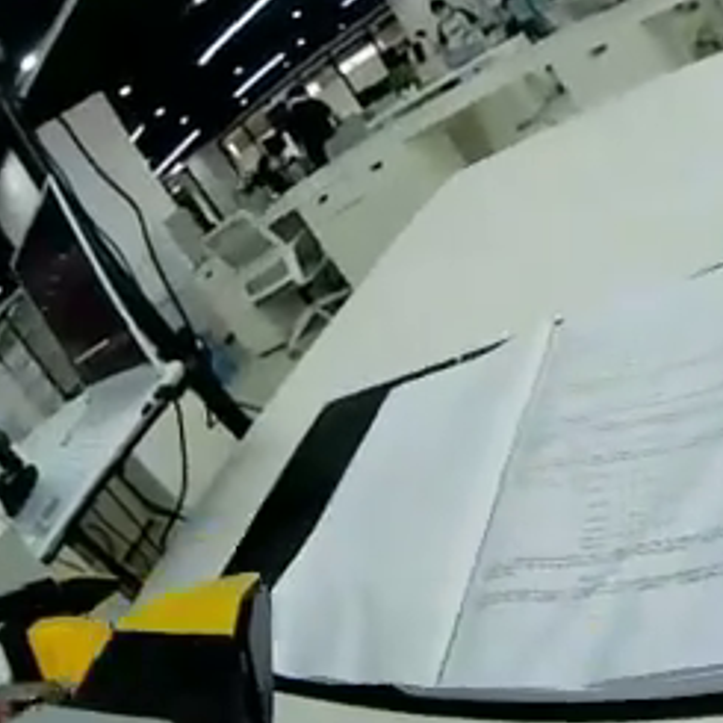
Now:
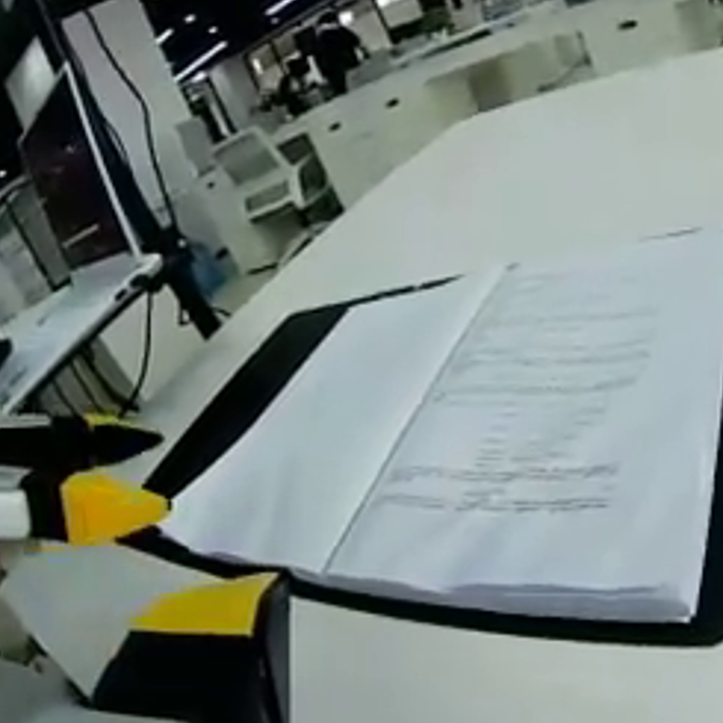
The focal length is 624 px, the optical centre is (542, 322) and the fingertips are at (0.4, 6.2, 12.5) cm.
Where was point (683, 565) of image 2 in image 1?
out of view
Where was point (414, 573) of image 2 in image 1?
[546, 675]
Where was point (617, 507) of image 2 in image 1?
out of view
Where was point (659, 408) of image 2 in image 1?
out of view
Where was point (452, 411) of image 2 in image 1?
[539, 492]
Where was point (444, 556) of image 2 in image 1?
[574, 651]
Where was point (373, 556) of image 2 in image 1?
[493, 662]
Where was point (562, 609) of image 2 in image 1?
[719, 685]
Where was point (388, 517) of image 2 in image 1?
[498, 617]
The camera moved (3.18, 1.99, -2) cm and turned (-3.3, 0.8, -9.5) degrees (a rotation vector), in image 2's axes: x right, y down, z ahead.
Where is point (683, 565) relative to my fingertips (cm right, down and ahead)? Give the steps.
In image 1: out of view, so can't triangulate
Depth: about 21.7 cm
Right of the camera: about 5.3 cm
Down from the camera: about 9.1 cm
Offset = (right, down, depth) - fingertips = (5.3, 9.1, 21.7) - (0.4, 6.2, 12.5) = (4.9, 2.9, 9.2) cm
Between the fingers? no
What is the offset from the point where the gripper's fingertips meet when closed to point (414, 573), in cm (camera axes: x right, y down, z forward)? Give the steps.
In image 1: (546, 675)
Lens distortion: large, but it has little effect on this depth
Corrected for the turn = (546, 675) rotated by (3.3, -0.8, 9.5) degrees = (484, 625)
Shift in x = 484 - 414 = 70 px
Pixels from centre = 484 - 542 = -58 px
Depth = (focal length * move right - pixels from centre * move ahead) / shift = (624 * 3.18 - (-58) * (-2)) / 70 = (1984.32 - 116) / 70 = 1868.32 / 70 = 26.7 cm
Right of the camera: about -5.9 cm
Down from the camera: about 11.6 cm
Offset = (right, down, depth) - fingertips = (-5.9, 11.6, 26.7) - (0.4, 6.2, 12.5) = (-6.3, 5.4, 14.2) cm
Between the fingers? no
